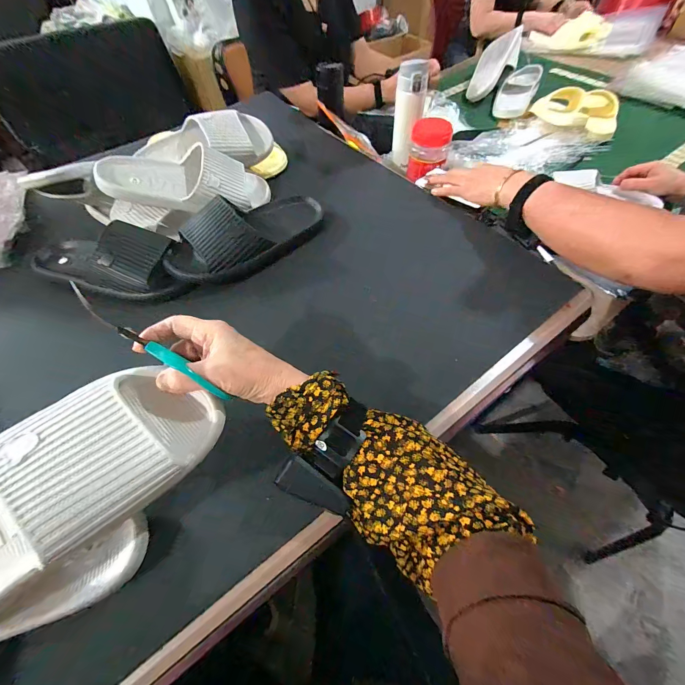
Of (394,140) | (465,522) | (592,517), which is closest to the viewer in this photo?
(465,522)

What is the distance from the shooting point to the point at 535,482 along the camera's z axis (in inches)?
41.71

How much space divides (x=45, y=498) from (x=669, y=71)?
71.26 inches

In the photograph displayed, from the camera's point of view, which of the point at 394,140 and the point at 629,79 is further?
the point at 629,79

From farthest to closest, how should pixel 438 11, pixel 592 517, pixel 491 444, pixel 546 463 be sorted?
pixel 438 11
pixel 491 444
pixel 546 463
pixel 592 517

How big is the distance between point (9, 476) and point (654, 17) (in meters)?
2.345

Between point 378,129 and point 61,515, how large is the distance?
103.4cm

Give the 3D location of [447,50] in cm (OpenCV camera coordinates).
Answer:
(53.1, -148.1, 155.2)

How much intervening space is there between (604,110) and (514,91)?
262 mm

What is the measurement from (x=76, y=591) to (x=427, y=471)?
0.308 m

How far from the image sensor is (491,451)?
1158 mm

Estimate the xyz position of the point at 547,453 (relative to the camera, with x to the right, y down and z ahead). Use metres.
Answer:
(0.709, 0.383, 1.059)

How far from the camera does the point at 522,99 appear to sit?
97.6 cm

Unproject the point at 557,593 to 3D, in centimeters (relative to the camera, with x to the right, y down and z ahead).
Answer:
(64.2, 75.1, 91.5)

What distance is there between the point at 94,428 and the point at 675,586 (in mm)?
1413

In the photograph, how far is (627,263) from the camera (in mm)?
363

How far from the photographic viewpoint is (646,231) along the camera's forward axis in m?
0.338

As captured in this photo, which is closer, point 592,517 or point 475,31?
point 592,517

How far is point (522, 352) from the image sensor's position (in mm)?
392

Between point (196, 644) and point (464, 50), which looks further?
point (464, 50)

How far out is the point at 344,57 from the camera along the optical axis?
1074mm

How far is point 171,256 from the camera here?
461mm

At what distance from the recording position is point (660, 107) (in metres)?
1.047
